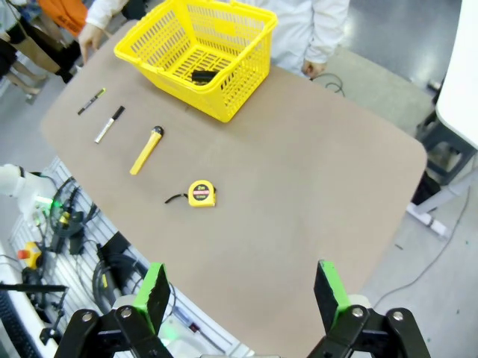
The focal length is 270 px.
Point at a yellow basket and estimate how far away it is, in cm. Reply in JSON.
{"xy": [184, 36], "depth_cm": 72.2}
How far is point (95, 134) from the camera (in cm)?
75.3
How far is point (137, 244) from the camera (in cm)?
60.8
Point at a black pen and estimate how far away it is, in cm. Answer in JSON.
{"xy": [98, 95], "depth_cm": 81.1}
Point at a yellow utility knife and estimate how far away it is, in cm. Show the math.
Position in the image: (157, 133)
Edges: (134, 175), (160, 127)
Span in pixels = √((160 − 134)² + (175 − 127)²) = 55 px
Physical span ≈ 14.1 cm
Distance = focal length × physical span ÷ span in pixels = 270 × 14.1 ÷ 55 = 69.2 cm
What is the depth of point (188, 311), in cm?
66.6
